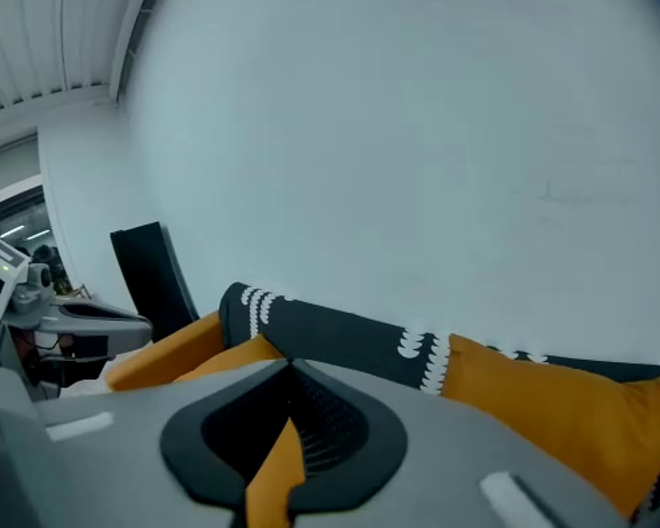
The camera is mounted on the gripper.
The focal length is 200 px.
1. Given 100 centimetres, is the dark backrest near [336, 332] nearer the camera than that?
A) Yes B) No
A) Yes
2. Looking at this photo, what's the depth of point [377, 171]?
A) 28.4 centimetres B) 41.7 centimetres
B) 41.7 centimetres
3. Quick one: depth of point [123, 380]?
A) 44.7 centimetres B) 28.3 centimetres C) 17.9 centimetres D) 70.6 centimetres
A) 44.7 centimetres
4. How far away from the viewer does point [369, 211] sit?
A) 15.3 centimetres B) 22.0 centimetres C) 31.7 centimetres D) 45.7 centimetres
D) 45.7 centimetres
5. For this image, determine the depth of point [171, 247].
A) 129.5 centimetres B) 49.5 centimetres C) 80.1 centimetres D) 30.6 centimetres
A) 129.5 centimetres
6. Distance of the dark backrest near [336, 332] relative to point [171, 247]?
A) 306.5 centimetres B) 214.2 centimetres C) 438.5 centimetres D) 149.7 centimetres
D) 149.7 centimetres
